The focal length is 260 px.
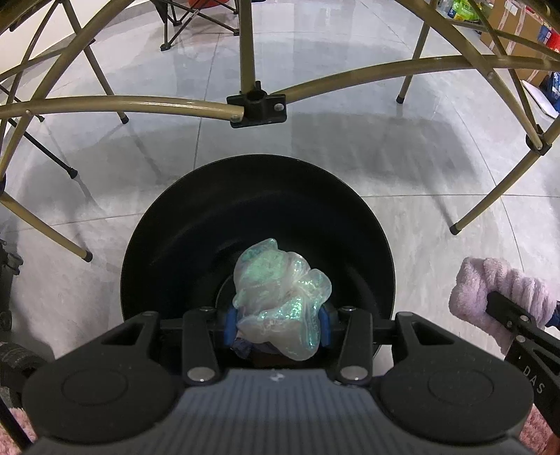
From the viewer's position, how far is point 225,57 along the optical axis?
73.2 centimetres

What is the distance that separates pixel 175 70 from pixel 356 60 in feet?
2.052

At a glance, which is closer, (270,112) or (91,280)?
(270,112)

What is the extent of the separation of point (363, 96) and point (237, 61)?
424 mm

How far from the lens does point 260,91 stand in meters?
0.192

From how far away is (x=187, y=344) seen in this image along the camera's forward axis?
0.240ft

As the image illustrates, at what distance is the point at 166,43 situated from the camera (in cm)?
77.7

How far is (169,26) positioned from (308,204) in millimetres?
1332

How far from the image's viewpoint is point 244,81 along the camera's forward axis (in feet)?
0.663

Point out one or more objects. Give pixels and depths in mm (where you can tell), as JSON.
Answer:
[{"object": "black round bin", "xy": [314, 216]}, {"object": "black joint clamp", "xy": [257, 108], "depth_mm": 192}]

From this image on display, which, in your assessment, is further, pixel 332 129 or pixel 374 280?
pixel 332 129

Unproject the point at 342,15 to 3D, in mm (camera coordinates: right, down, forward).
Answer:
(311, -1073, 920)

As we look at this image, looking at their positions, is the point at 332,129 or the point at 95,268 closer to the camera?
the point at 95,268

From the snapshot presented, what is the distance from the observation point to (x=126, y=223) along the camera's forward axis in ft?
1.635

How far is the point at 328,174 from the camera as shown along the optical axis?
212 millimetres

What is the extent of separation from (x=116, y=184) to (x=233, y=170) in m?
0.476

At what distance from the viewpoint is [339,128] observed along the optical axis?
0.593 m

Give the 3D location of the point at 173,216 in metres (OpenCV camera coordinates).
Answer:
(-0.097, -0.016, 0.226)
